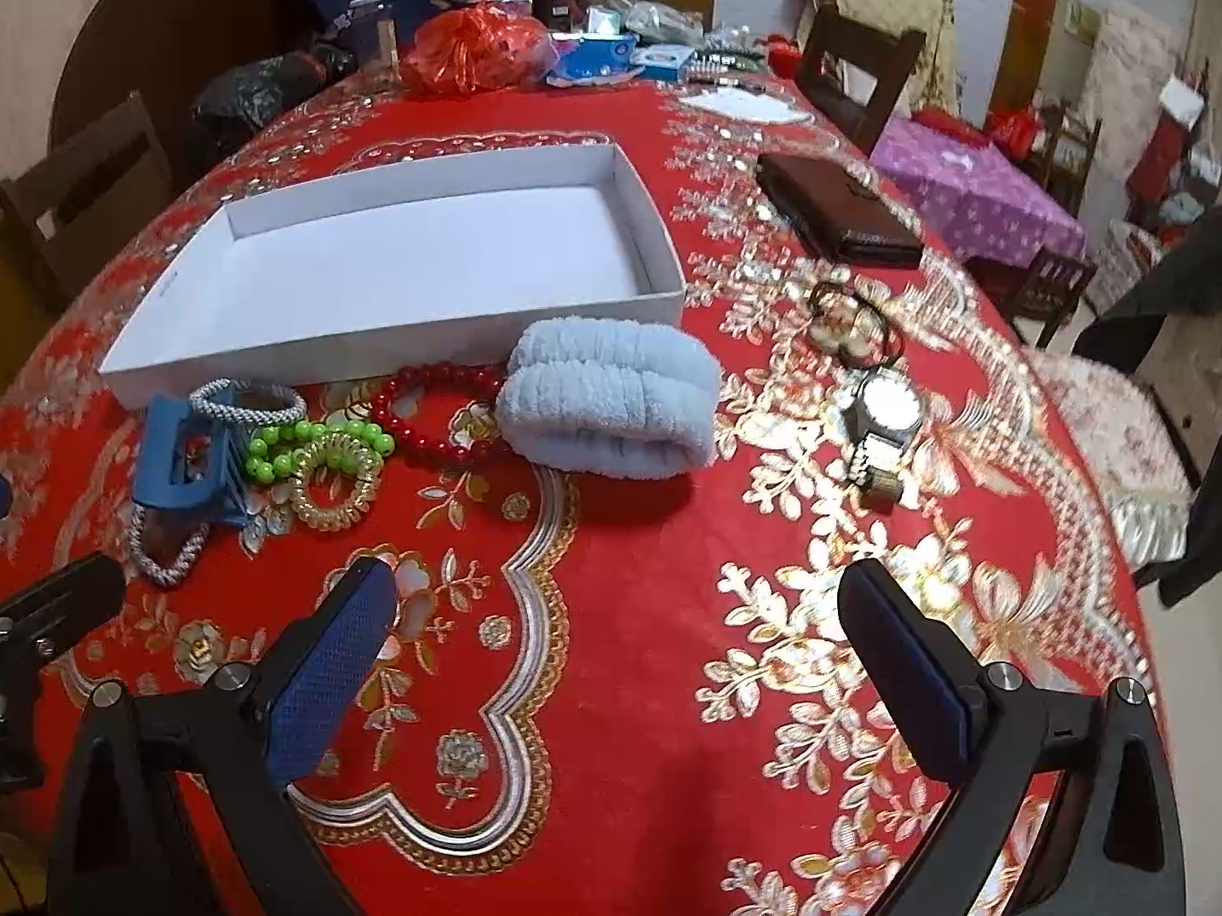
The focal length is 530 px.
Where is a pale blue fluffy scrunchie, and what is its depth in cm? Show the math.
Position in the image: (616, 398)
Endpoints: (502, 388), (715, 407)
Span in pixels = sqrt((715 - 502)^2 + (407 - 388)^2) = 214 px
Physical span ≈ 7.5 cm
Depth = focal length * physical span / span in pixels = 530 * 7.5 / 214 = 18.6 cm
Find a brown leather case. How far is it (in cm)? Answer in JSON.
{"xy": [843, 222], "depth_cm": 32.7}
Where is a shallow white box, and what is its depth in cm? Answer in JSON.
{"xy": [427, 260], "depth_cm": 30.9}
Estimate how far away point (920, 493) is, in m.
0.20
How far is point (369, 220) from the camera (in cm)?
35.3
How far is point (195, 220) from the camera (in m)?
0.40
